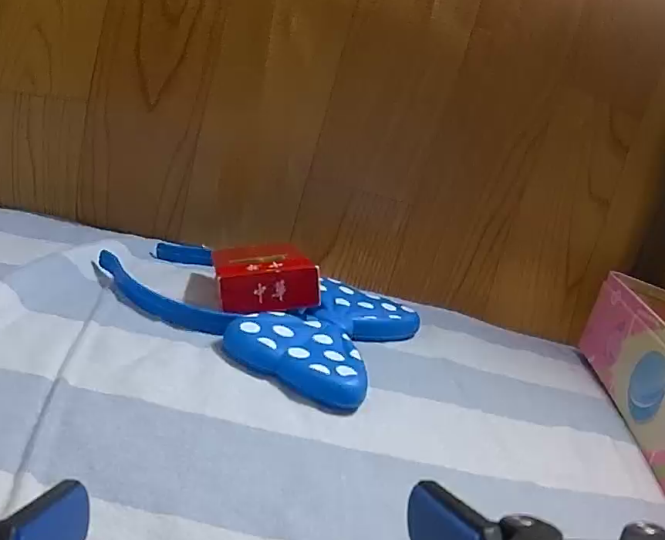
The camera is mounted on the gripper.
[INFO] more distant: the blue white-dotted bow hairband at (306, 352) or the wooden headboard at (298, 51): wooden headboard
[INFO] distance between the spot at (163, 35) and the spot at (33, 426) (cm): 30.3
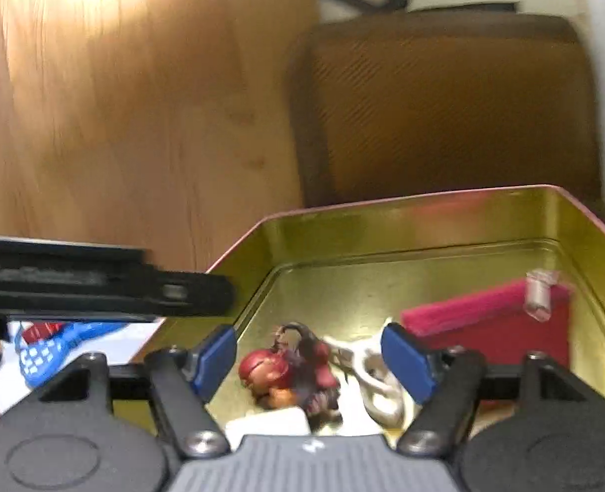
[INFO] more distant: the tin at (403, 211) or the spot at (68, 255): tin at (403, 211)
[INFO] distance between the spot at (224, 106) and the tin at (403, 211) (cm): 21.5
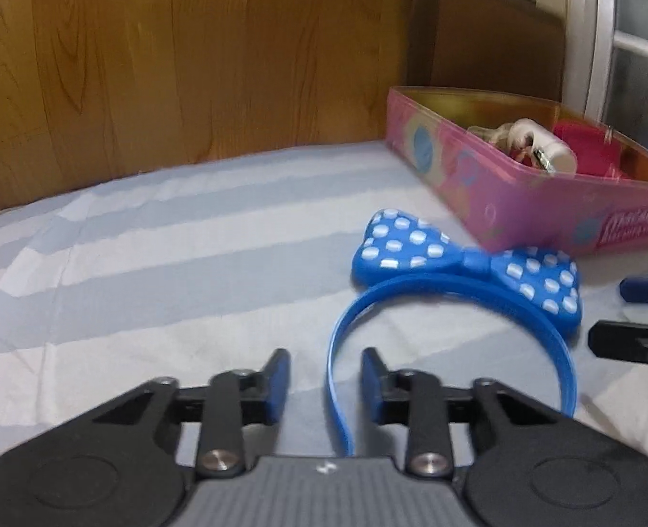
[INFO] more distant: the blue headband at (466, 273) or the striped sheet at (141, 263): striped sheet
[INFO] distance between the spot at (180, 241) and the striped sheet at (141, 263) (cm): 3.5
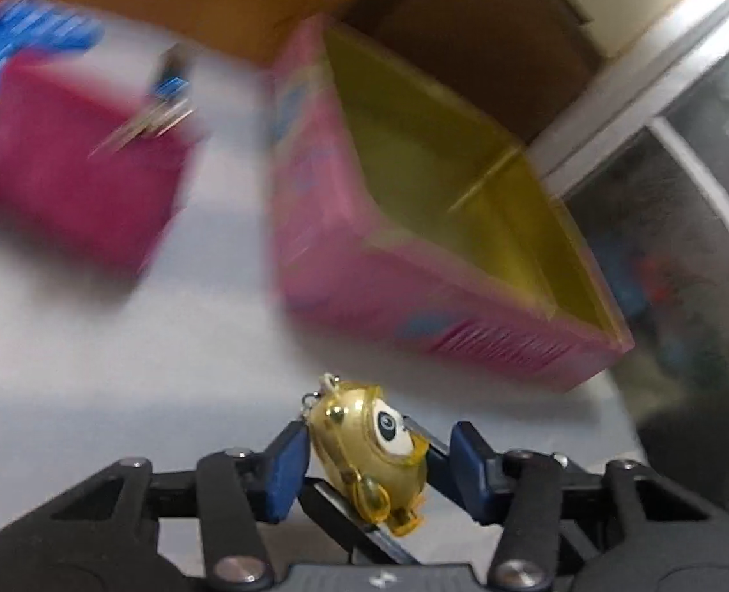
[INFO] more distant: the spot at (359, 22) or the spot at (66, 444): spot at (359, 22)
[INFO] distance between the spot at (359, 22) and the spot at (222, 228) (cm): 30.3
